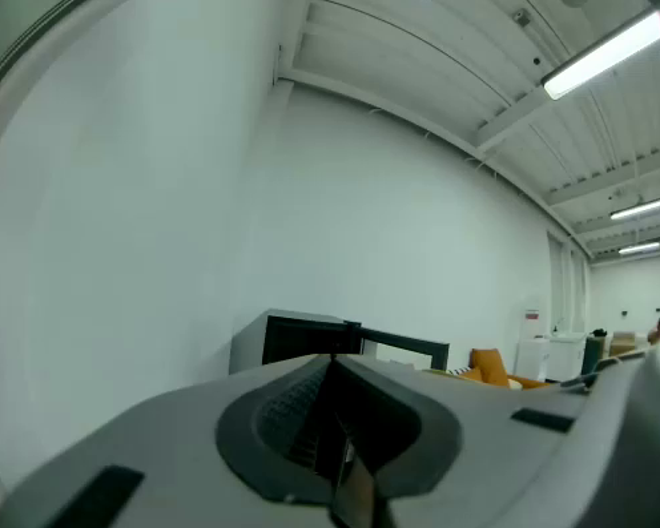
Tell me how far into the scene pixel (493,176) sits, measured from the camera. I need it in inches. 78.1 in.
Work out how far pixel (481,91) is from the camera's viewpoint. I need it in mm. 1165 mm.
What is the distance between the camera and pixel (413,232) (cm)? 144.2 cm.
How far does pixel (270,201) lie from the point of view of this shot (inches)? 45.4 in.
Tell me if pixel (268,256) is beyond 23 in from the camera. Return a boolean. True
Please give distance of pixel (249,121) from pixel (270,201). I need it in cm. 52.0 cm.
